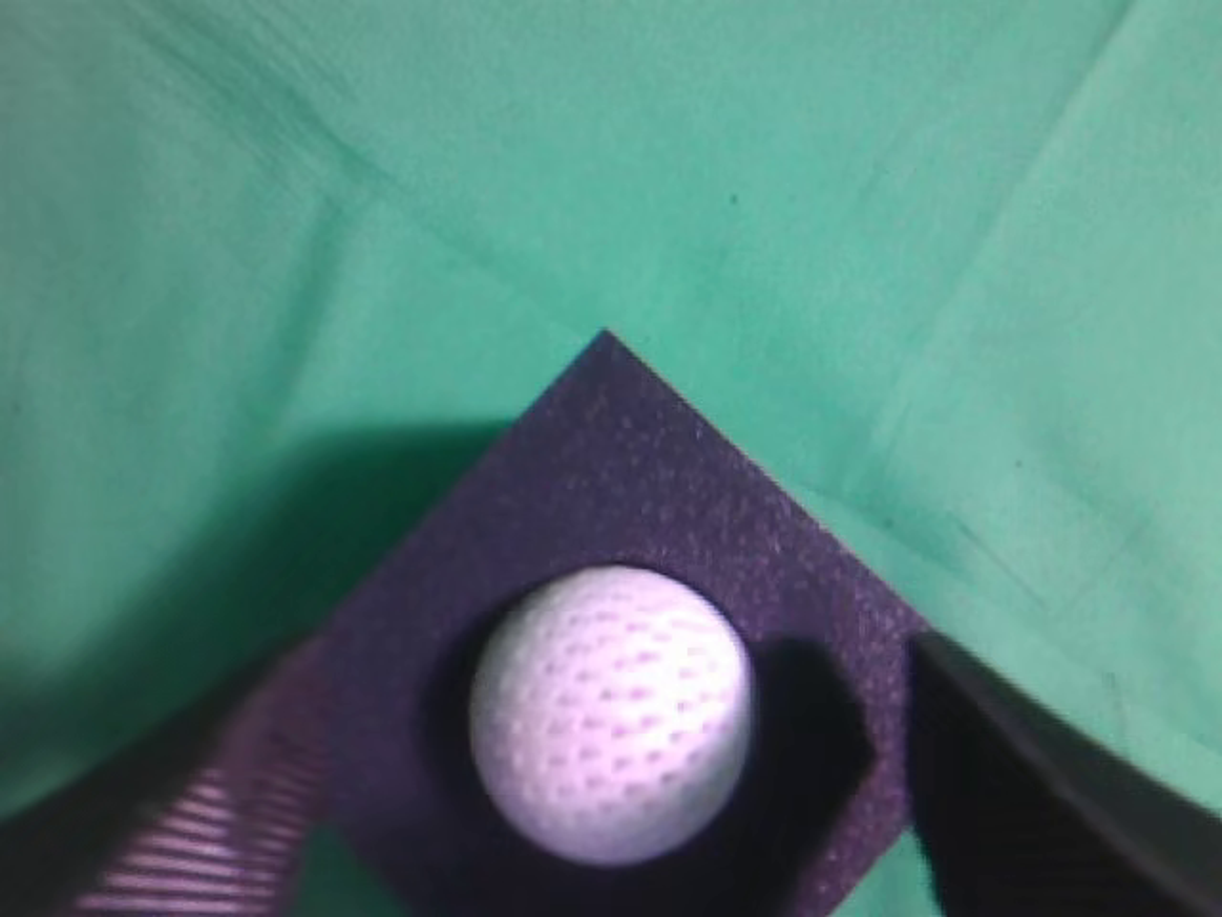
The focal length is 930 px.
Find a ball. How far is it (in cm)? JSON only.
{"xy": [608, 713], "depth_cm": 12.4}
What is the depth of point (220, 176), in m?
0.246
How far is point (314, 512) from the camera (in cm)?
23.0
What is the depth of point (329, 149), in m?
0.247
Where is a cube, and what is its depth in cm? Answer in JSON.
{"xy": [631, 480], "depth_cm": 14.2}
